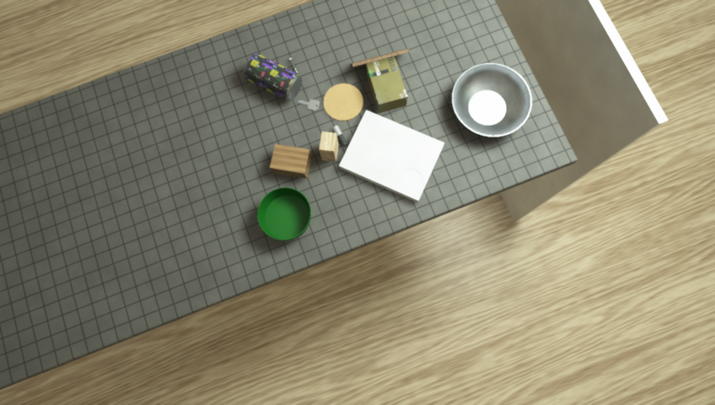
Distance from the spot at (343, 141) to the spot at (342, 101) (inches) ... 4.0 inches
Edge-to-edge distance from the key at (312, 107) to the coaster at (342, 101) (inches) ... 0.4 inches
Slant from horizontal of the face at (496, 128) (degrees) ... 31 deg
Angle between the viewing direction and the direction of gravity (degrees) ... 13 deg
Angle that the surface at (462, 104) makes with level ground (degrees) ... 32 deg
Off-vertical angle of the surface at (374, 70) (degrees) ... 90 deg
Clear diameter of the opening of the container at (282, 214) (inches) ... 4.4 inches
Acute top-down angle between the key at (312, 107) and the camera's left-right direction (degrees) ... 17 deg
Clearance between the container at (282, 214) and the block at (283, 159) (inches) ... 1.5 inches
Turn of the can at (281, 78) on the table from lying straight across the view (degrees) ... 29 deg
